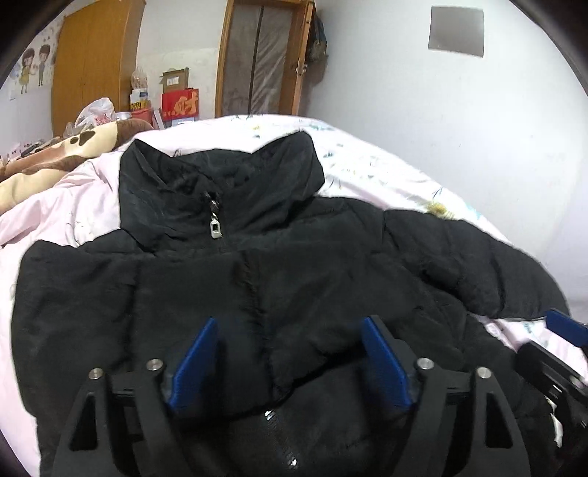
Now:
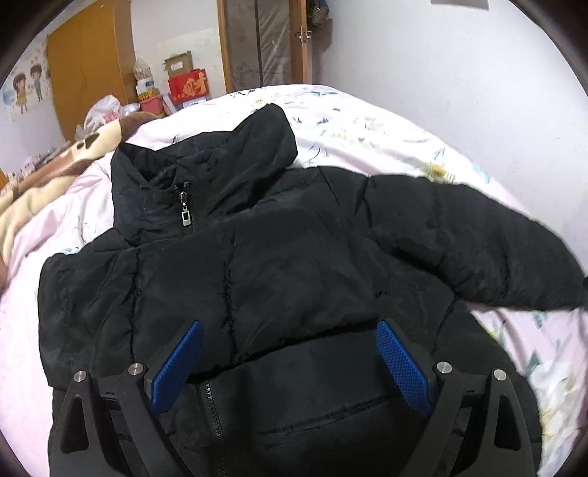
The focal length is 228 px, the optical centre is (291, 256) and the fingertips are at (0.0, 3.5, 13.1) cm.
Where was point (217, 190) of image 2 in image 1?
[249, 206]
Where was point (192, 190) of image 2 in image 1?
[225, 201]
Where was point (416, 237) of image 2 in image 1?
[437, 263]
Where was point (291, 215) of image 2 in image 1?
[328, 237]
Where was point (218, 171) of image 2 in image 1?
[249, 187]
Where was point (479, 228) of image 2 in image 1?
[480, 255]
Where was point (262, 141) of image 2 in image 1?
[297, 165]
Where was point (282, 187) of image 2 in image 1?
[312, 212]
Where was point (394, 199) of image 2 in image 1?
[412, 231]
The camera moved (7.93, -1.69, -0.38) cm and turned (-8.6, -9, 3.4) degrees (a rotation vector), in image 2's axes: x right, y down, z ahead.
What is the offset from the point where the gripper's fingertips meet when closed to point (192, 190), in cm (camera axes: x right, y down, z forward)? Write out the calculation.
Same point in image 1: (225, 201)
Lens distortion: too large to triangulate
Estimated depth ~ 25.8 cm
Right of the camera ~ -12.5 cm
Down from the camera ~ -8.3 cm
From the fingertips = (right, down, depth) - fingertips = (-12.5, -8.3, 25.8) - (0.0, 3.5, 13.1) = (-12.5, -11.8, 12.7) cm
Is that point where the fingertips would close? no
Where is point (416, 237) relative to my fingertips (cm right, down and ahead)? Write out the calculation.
Same point in image 1: (437, 263)
Lens distortion: too large to triangulate
Estimated depth ~ 20.0 cm
Right of the camera ~ 12.3 cm
Down from the camera ~ -1.9 cm
From the fingertips = (right, down, depth) - fingertips = (12.3, -1.9, 20.0) - (0.0, 3.5, 13.1) = (12.3, -5.4, 6.9) cm
Is that point where the fingertips would close? no
